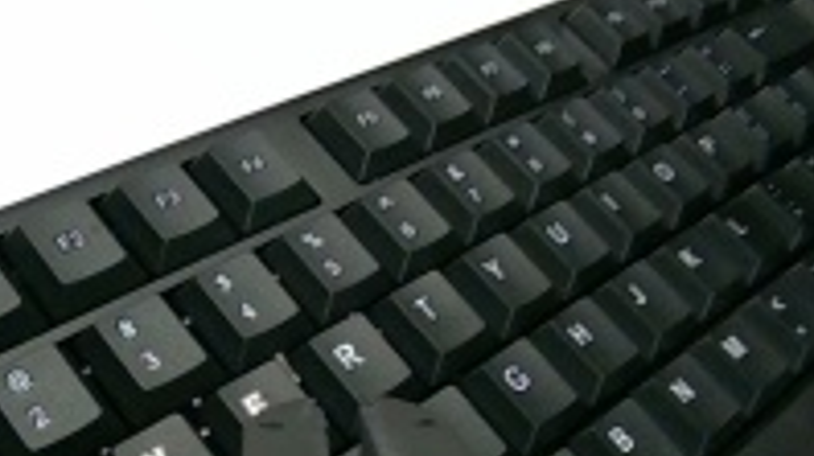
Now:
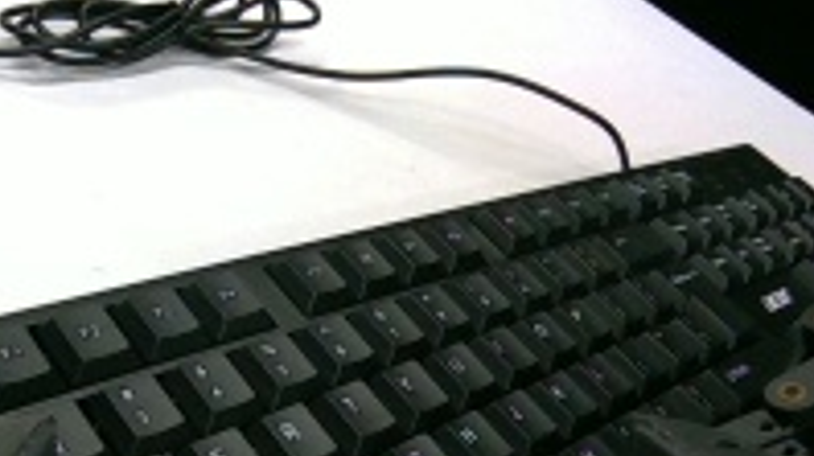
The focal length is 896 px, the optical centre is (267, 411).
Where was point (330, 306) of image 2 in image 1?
[390, 165]
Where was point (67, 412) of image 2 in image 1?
[47, 362]
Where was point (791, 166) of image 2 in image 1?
out of view
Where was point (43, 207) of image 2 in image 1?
[7, 52]
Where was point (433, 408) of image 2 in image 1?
[533, 300]
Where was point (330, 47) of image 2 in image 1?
out of view
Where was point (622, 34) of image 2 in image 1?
out of view
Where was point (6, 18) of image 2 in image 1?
out of view
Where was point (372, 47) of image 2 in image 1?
out of view
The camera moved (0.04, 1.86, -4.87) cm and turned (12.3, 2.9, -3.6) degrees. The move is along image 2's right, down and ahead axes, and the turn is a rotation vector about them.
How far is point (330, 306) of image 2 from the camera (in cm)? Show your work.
In image 1: (390, 165)
Lens distortion: small
Corrected for the turn = (390, 165) rotated by (-12.3, -2.9, 3.6) degrees = (349, 370)
Parallax in y = 370 − 306 = 64 px
Pixels from centre = 370 − 411 = -41 px
Depth = (focal length × move down − pixels from centre × move ahead) ÷ parallax = (896 × 1.86 − (-41) × (-4.87)) ÷ 64 = (1666.56 − 199.67) ÷ 64 = 1466.89 ÷ 64 = 22.9 cm
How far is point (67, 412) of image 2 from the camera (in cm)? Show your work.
In image 1: (47, 362)
Lens distortion: small
Corrected for the turn = (47, 362) rotated by (-12.3, -2.9, 3.6) degrees = (-7, 541)
Parallax in y = 541 − 412 = 129 px
Pixels from centre = 541 − 411 = 130 px
Depth = (focal length × move down − pixels from centre × move ahead) ÷ parallax = (896 × 1.86 − 130 × (-4.87)) ÷ 129 = (1666.56 − (-633.1)) ÷ 129 = 2299.66 ÷ 129 = 17.8 cm
